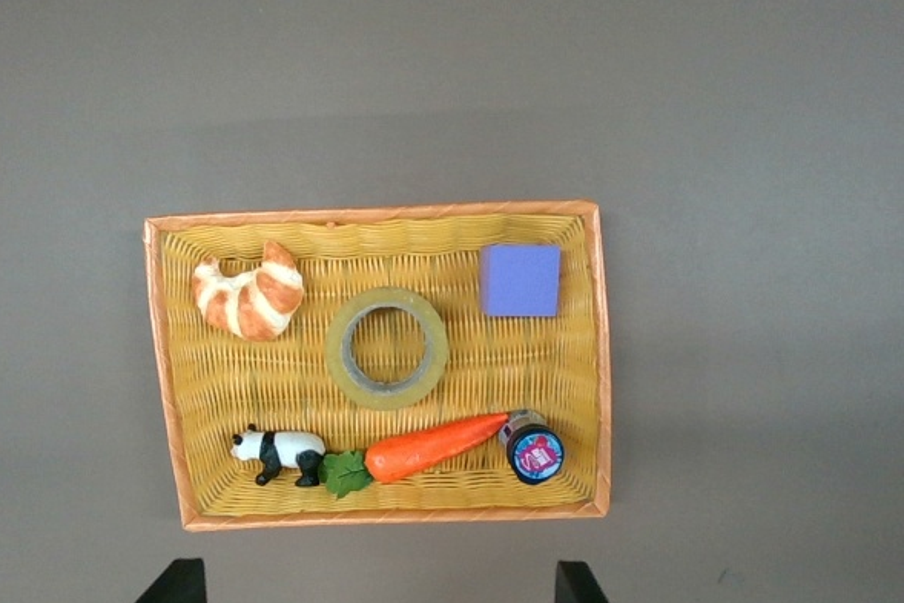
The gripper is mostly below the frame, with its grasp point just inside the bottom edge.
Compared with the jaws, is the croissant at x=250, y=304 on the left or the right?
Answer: Left
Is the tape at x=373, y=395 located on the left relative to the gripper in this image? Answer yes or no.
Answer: Yes
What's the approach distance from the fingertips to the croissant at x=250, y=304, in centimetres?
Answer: 37.2 centimetres
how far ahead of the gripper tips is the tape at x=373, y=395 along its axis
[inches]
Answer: 14.9 inches
